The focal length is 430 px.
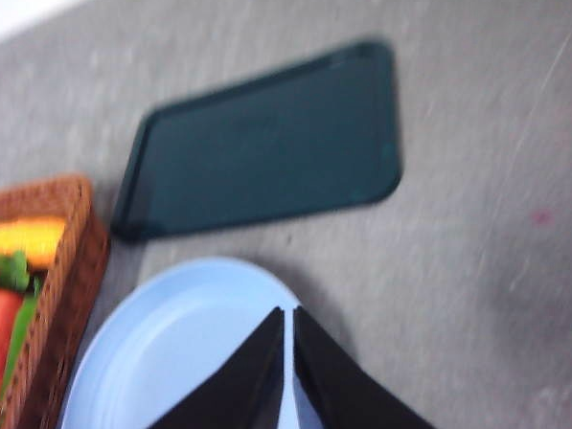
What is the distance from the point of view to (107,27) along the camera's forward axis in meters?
0.628

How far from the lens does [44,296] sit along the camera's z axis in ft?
1.031

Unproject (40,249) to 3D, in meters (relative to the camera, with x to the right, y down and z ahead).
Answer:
(-0.208, 0.030, 0.370)

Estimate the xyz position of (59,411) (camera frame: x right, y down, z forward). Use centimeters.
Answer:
(-17.4, 15.2, 33.6)

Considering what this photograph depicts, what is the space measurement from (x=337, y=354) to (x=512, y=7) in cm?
33.3

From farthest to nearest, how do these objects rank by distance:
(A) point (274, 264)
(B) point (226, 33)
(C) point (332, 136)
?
1. (B) point (226, 33)
2. (C) point (332, 136)
3. (A) point (274, 264)

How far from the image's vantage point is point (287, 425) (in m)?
0.256

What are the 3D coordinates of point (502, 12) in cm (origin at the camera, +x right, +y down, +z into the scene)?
(16.1, -15.0, 32.4)

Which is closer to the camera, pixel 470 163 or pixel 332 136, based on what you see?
pixel 470 163

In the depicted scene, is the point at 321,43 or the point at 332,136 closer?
the point at 332,136

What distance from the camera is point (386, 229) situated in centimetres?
28.5

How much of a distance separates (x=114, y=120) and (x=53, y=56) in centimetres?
26.8

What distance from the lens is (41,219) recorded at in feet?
1.267

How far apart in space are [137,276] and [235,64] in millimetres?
229

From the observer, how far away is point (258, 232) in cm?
33.1

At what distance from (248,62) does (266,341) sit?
380mm

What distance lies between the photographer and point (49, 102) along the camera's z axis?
1.957 ft

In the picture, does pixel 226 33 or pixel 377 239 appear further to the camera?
pixel 226 33

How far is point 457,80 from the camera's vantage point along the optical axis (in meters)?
0.313

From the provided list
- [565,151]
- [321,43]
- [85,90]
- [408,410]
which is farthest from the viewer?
[85,90]

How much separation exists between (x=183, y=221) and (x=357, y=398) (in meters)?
0.309

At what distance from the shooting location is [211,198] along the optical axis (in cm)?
36.3

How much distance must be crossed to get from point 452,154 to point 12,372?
329mm
